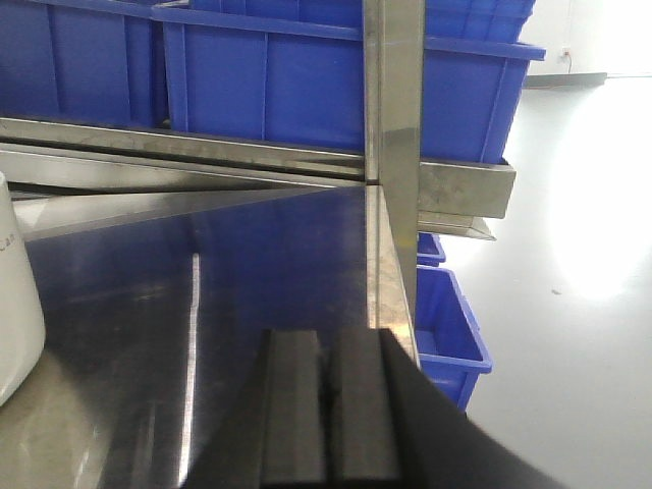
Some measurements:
Need the closer of the spot at 609,456 and the spot at 202,287 to the camera. Format: JSON
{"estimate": "spot at 202,287"}
Estimate depth: the spot at 111,112. [cm] A rough figure will do. Format: JSON
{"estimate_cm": 70}
does the spot at 273,119 sit closer to the lens than the spot at 153,470 does
Format: JSON
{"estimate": false}
What is the Euclidean distance between the spot at 609,456 and the spot at 111,112? [cm] A rough figure will do. Format: JSON
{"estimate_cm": 115}
Are the camera and the spot at 13,438 separated by more than 10 cm? Format: JSON
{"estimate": true}
